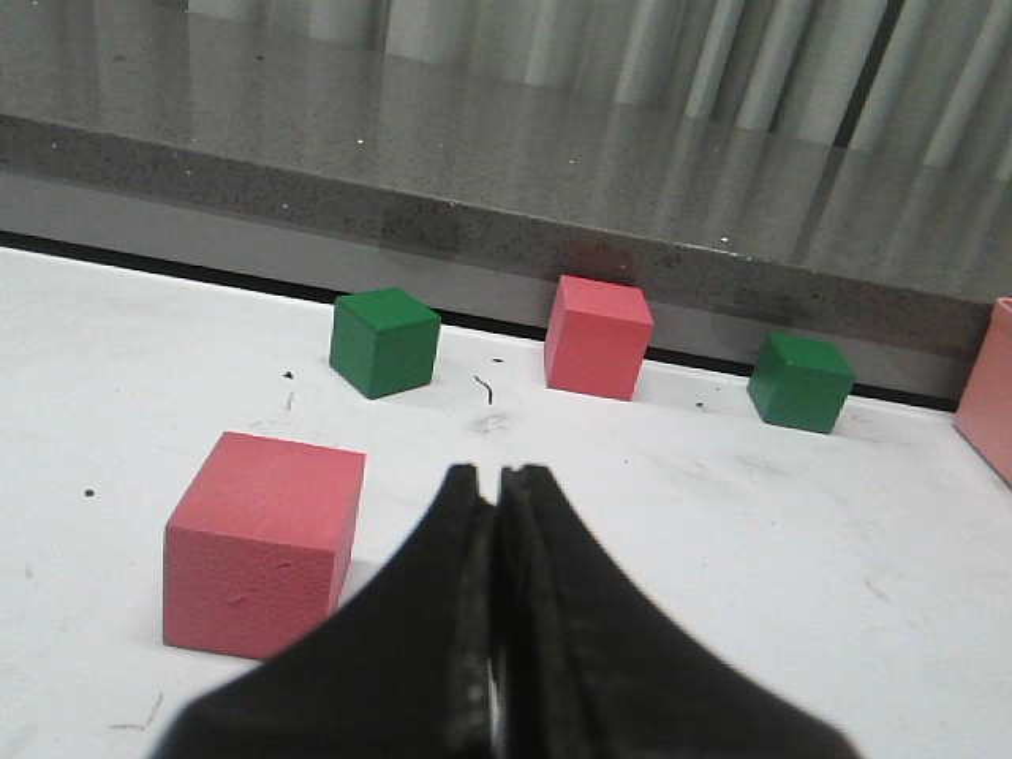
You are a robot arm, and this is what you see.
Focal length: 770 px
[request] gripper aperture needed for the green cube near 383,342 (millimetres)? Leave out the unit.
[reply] 66
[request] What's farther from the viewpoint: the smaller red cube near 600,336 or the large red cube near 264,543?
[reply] smaller red cube
